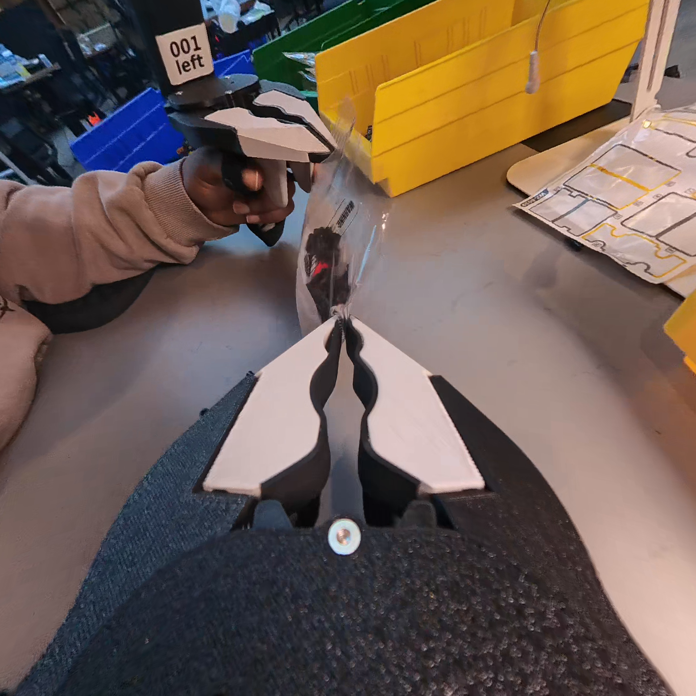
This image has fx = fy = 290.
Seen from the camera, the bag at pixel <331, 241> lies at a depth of 155 mm.
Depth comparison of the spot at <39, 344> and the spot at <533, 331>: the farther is the spot at <39, 344>.
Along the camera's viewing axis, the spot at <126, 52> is 4587 mm out.
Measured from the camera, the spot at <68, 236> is 307 mm away.
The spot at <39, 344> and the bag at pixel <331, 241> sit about 362 mm from each other.
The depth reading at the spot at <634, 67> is 350 mm.
